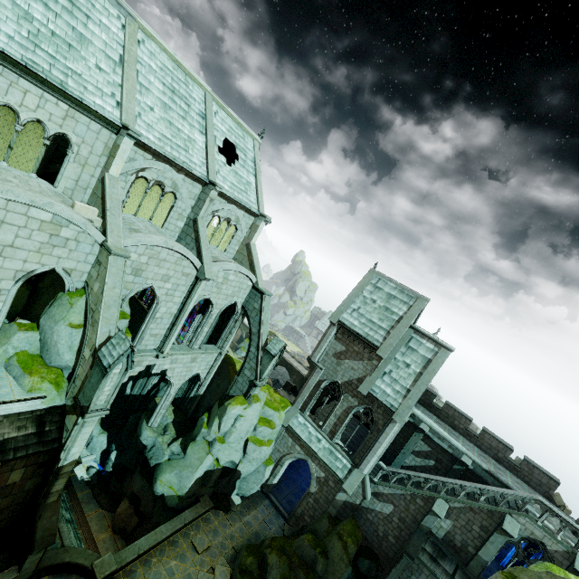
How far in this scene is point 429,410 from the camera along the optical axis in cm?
2653

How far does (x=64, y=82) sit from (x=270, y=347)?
60.3ft

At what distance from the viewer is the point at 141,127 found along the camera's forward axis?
1563 centimetres

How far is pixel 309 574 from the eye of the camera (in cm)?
1883

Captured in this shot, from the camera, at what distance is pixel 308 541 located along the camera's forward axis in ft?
64.2

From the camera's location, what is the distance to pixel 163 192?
17891 mm

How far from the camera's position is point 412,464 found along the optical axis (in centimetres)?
2344

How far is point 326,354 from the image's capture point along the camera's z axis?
993 inches

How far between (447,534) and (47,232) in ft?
95.1

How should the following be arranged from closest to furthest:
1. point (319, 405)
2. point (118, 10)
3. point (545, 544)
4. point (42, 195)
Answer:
point (42, 195), point (118, 10), point (545, 544), point (319, 405)

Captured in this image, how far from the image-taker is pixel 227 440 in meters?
21.2

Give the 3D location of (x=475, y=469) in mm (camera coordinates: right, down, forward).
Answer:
(13626, 13162, 21219)

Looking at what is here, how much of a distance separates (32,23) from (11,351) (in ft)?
45.1

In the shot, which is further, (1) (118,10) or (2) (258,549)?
(2) (258,549)

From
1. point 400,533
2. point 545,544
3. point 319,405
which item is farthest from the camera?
point 319,405

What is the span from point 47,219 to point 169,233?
8.29 meters

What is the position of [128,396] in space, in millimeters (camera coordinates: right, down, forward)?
(-16372, 10930, 29516)

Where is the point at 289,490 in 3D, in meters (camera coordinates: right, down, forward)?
(-0.04, 18.60, 26.75)

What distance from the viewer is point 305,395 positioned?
82.9ft

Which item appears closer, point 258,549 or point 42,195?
point 42,195

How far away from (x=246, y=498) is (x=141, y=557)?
8.90m

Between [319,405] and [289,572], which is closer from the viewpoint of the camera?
[289,572]

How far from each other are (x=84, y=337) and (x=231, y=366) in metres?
13.5
